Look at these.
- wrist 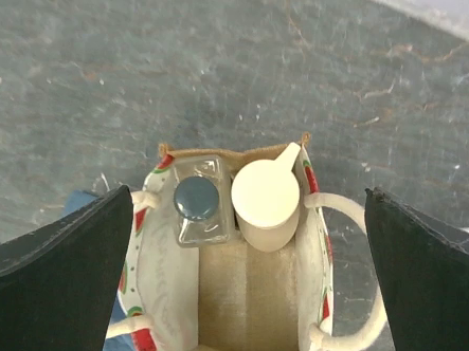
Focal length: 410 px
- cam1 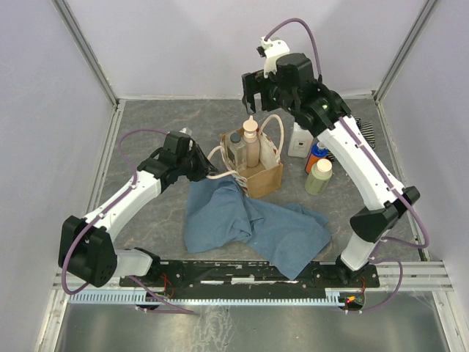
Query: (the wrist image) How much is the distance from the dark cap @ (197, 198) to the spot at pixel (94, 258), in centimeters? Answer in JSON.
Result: {"result_cm": 20.9}
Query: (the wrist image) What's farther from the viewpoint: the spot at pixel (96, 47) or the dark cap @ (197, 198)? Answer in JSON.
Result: {"result": "spot at pixel (96, 47)"}
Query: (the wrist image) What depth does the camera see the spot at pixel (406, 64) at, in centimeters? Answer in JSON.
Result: {"result_cm": 50.9}
